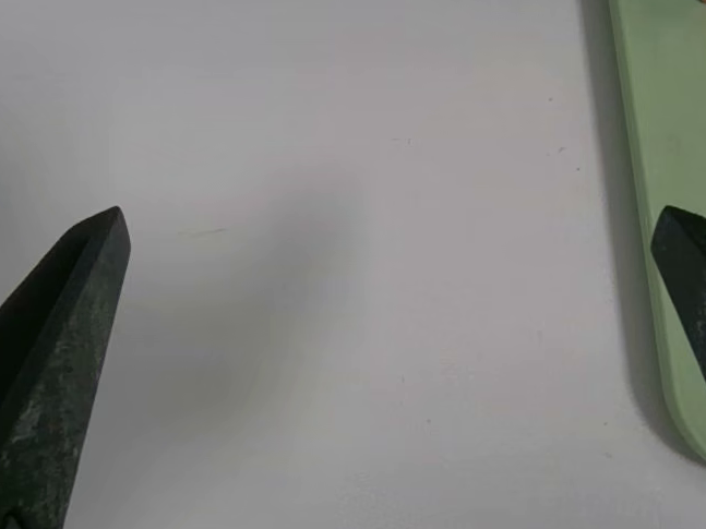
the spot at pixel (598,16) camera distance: 265 mm
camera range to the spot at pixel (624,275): 248 mm
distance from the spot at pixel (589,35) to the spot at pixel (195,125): 150 mm
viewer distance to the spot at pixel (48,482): 84 mm
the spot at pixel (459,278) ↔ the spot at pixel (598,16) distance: 114 mm
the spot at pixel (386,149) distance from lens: 251 mm
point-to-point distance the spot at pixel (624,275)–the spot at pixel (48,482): 211 mm
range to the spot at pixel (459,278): 245 mm
